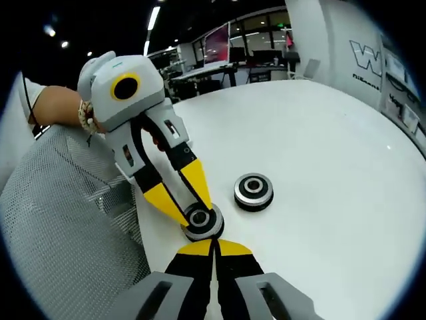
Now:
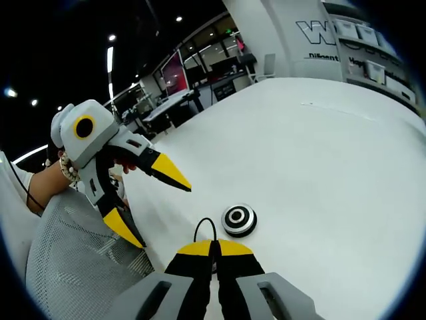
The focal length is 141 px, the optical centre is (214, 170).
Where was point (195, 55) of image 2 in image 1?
[240, 37]
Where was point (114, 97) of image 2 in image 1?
[148, 54]
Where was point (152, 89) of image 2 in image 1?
[187, 57]
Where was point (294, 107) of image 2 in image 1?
[328, 111]
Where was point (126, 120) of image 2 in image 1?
hidden
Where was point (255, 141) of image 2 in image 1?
[285, 126]
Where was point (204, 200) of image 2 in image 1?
[219, 163]
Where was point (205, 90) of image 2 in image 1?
[241, 71]
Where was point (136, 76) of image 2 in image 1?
[176, 40]
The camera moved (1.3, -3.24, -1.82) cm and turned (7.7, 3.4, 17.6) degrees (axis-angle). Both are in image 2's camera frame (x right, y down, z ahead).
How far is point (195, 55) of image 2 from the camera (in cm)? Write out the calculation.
Match in image 1: (240, 37)
Lens distortion: too large to triangulate
Estimated depth ≈ 292.3 cm
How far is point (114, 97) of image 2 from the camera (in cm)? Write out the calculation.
Match in image 1: (148, 54)
Lens distortion: too large to triangulate
Estimated depth ≈ 329.9 cm
